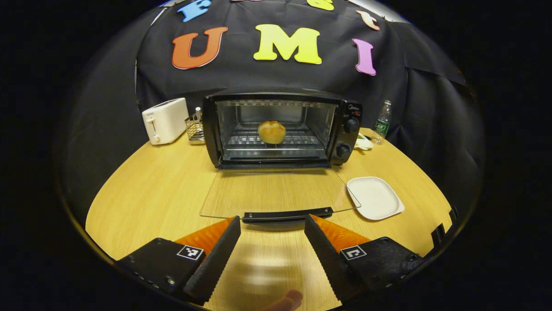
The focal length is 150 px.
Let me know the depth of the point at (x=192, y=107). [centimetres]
60.5 cm
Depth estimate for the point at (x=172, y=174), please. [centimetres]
30.4 cm
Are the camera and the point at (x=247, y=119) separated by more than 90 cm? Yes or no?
No
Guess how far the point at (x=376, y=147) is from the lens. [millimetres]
474 mm
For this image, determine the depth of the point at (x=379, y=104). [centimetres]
68.5 cm
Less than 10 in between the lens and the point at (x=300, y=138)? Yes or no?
No
